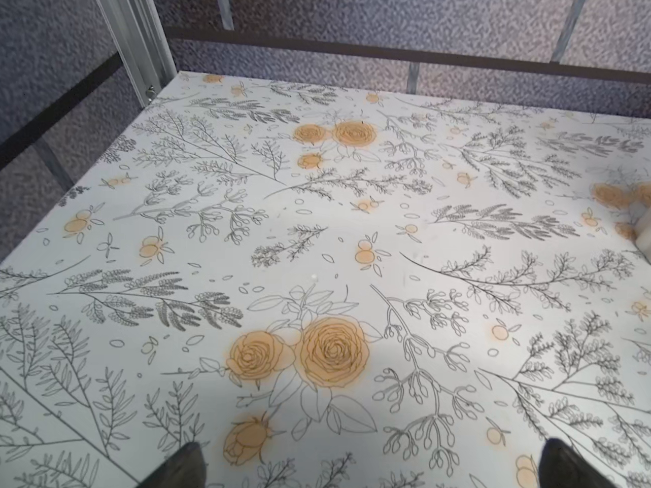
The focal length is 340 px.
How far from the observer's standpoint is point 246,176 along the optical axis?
279 millimetres

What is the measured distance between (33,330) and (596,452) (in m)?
0.29

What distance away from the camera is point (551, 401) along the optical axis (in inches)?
6.24

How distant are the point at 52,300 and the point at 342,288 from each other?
0.16 m

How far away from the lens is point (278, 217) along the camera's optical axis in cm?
24.9

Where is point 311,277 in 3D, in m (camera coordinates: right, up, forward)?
(-0.007, -0.020, 0.215)

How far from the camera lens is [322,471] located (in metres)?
0.15

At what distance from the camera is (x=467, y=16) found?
34.1 cm

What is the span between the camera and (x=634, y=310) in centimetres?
18.8

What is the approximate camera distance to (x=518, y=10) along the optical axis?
328mm

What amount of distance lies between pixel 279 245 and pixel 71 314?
118mm

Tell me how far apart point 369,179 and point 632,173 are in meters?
0.23

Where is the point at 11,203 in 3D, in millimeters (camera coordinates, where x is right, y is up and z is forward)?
(-242, 28, 301)

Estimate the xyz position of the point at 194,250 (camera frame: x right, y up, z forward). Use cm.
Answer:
(-8.2, -0.5, 23.2)

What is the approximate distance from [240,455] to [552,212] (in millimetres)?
256

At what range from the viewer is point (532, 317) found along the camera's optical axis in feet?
0.62

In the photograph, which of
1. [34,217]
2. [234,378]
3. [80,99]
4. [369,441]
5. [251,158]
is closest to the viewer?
[369,441]

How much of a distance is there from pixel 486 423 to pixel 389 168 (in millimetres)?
191

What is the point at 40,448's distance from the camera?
0.16m

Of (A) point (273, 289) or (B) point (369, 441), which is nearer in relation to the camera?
(B) point (369, 441)

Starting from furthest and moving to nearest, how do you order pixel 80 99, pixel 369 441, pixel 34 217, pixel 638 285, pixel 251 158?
pixel 80 99, pixel 34 217, pixel 251 158, pixel 638 285, pixel 369 441

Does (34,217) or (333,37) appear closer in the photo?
(34,217)

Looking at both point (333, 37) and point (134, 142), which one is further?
point (333, 37)
